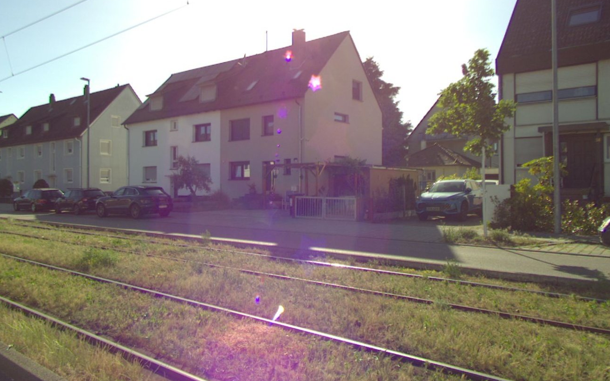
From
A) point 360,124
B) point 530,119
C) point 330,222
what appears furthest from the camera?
point 360,124

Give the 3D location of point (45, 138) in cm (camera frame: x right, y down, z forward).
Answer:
(-2717, -532, 4681)

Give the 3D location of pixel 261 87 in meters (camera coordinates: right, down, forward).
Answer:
(-2.93, -6.65, 30.67)

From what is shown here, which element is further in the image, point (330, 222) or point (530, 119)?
point (530, 119)

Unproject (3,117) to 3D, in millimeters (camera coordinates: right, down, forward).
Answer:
(-44557, -10462, 65636)

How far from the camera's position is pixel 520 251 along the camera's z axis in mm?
11034

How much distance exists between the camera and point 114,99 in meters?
45.5

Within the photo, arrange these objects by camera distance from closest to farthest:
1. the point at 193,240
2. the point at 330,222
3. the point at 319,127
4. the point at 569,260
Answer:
1. the point at 569,260
2. the point at 193,240
3. the point at 330,222
4. the point at 319,127

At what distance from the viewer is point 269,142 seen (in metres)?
29.1

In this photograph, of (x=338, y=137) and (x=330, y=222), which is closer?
(x=330, y=222)

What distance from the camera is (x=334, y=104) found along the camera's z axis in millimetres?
30241

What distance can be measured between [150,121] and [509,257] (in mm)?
31891

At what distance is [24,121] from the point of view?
5579cm

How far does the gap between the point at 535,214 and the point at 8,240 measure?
15.2m

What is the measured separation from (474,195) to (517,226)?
4.70 m

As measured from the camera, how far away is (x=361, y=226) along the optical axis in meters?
16.7

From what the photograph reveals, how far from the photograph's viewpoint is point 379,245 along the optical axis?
12.0 metres

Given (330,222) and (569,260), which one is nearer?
(569,260)

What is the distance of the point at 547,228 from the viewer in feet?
48.8

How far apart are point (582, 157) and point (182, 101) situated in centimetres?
2632

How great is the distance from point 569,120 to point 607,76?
2026 millimetres

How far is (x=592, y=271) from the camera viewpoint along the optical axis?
8.39m

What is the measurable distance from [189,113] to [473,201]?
2095 centimetres
